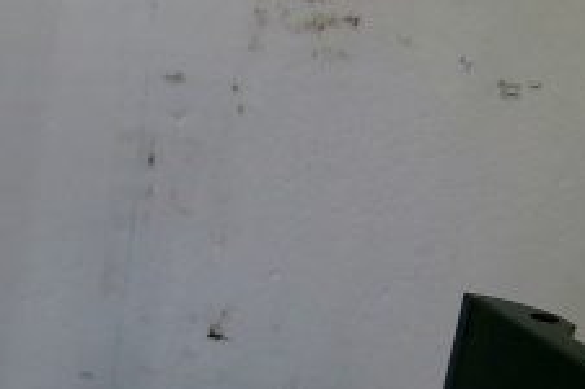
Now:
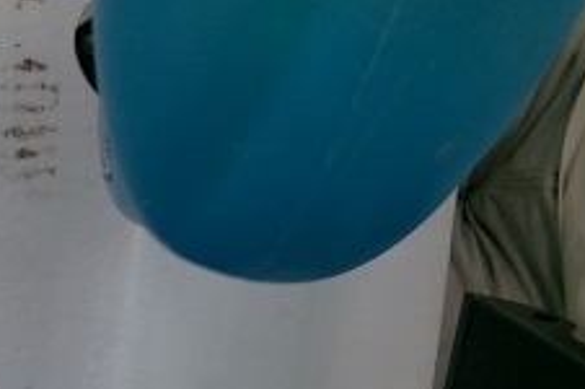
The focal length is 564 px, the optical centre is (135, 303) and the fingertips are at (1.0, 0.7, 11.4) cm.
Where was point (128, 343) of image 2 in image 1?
[420, 277]
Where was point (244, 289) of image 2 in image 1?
out of view
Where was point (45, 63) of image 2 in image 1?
out of view
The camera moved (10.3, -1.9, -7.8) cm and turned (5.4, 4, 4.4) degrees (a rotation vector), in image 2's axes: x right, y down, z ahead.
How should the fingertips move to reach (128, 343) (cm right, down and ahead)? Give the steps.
Same point in image 1: (420, 277)
Lens distortion: small
With the camera's turn undone = (420, 277) rotated by (-5.4, -4, -4.4) degrees = (371, 311)
Parallax in x = 371 - 128 = 243 px
Pixels from centre = 371 - 135 = 236 px
Depth = (focal length * move right - pixels from centre * move ahead) / parallax = (564 * 10.3 - 236 * (-7.8)) / 243 = (5809.2 - (-1840.8)) / 243 = 7650 / 243 = 31.5 cm
Right of the camera = (x - centre x) * depth / focal length = (128 - 135) * 31.5 / 564 = -0.4 cm
Down from the camera = (y - centre y) * depth / focal length = (343 - 303) * 31.5 / 564 = 2.2 cm
Offset = (right, down, depth) - fingertips = (-0.4, 2.2, 31.5) - (1.0, 0.7, 11.4) = (-1.4, 1.5, 20.1) cm
Between the fingers? no
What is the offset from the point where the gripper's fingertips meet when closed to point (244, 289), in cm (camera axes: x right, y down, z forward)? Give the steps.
Same point in image 1: out of view, so can't triangulate
Depth: about 31.2 cm
Right of the camera = (x - centre x) * depth / focal length = (244 - 135) * 31.2 / 564 = 6.0 cm
Down from the camera = (y - centre y) * depth / focal length = (289 - 303) * 31.2 / 564 = -0.8 cm
Offset = (right, down, depth) - fingertips = (6.0, -0.8, 31.2) - (1.0, 0.7, 11.4) = (5.0, -1.5, 19.8) cm
Between the fingers? no
